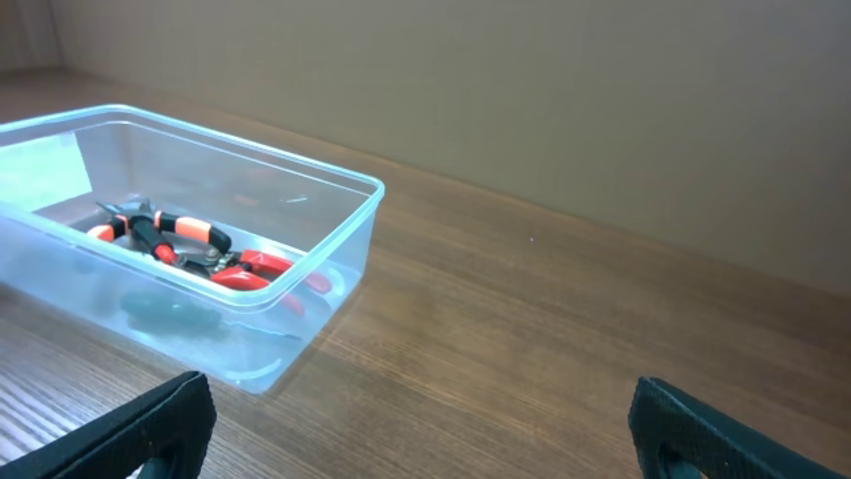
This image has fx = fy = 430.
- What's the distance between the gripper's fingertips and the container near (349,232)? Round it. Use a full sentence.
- The distance from the fingertips to the container is 22 cm.
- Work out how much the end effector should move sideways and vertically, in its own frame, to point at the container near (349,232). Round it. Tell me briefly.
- It's 5 cm to the left and 5 cm down.
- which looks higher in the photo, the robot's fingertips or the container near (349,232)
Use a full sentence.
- In the photo, the container near (349,232) appears higher than the robot's fingertips.
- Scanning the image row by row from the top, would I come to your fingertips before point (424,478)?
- Yes.
